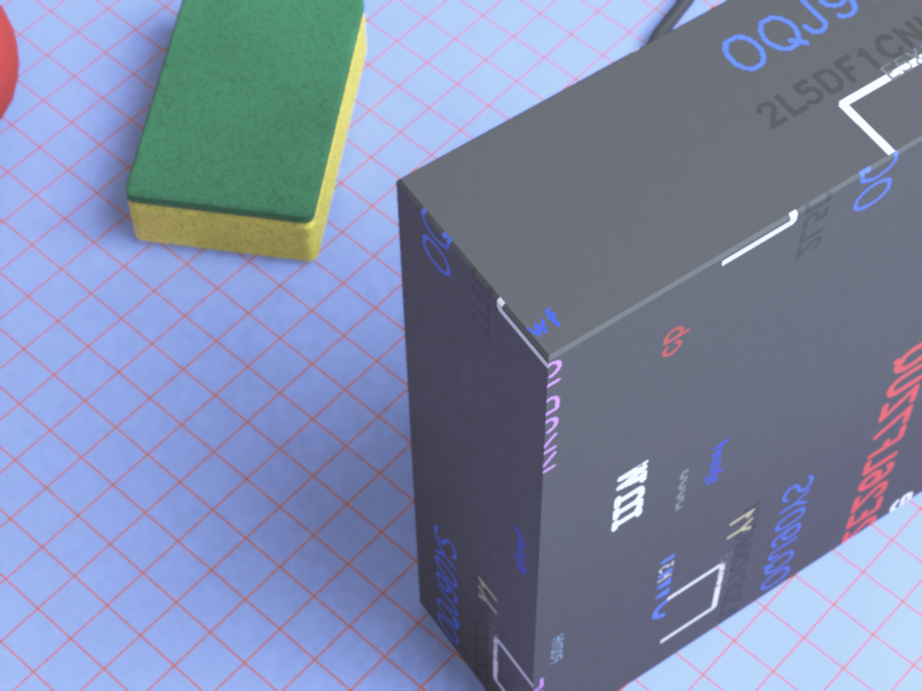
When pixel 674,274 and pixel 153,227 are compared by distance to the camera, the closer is pixel 674,274.
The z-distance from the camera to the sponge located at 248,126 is 730mm.
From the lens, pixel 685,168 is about 483mm away.
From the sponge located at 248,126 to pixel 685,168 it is 278mm.
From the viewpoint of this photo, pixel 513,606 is 575mm away.
